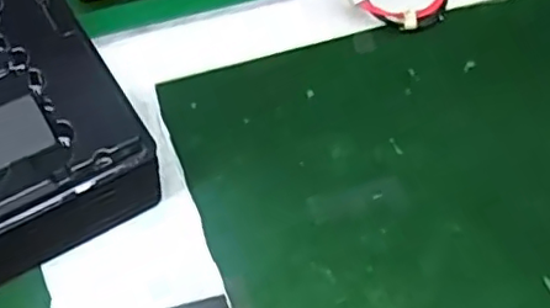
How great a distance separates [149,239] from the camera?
1.291 ft

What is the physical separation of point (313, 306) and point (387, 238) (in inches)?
2.28

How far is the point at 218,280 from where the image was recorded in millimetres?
383

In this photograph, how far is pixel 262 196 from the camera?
0.410m

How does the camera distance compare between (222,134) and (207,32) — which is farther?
(207,32)

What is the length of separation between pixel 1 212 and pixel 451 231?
24.1 centimetres

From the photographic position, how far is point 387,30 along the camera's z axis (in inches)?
18.72

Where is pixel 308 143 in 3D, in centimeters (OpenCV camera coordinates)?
(1.9, -0.7, 43.3)

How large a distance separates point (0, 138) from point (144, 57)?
12.6 cm

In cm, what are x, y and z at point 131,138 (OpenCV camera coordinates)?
(-7.2, -0.8, 35.2)

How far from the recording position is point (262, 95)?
450 millimetres

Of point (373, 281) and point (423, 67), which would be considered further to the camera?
point (423, 67)

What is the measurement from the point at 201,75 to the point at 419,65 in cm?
14.0

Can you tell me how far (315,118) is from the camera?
442 millimetres

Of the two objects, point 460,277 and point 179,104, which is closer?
point 460,277

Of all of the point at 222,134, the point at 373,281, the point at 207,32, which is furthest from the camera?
the point at 207,32

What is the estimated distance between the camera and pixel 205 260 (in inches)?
15.31

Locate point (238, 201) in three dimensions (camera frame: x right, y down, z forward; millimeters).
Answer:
(-21, 27, 406)

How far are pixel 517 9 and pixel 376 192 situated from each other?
0.179 metres

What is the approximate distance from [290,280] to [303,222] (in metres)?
0.035

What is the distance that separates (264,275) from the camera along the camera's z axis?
386mm

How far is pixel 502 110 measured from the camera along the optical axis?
457mm

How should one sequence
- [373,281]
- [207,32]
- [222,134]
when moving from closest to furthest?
[373,281]
[222,134]
[207,32]
